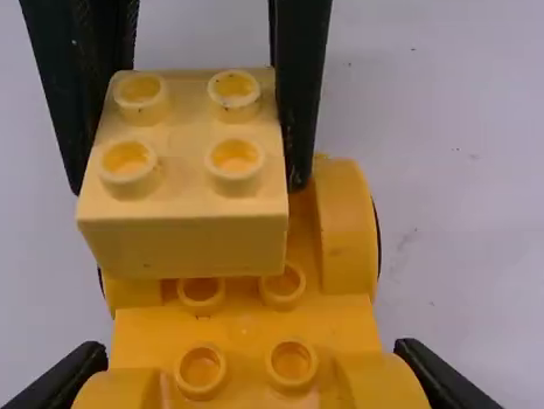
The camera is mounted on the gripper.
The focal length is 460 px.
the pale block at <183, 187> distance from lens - 7.3 centimeters
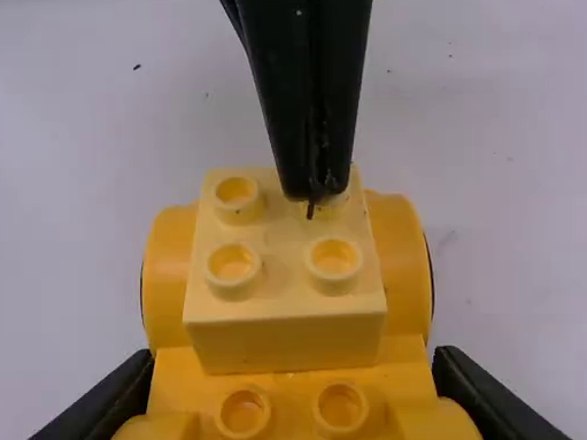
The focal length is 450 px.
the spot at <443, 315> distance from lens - 11.3 centimeters
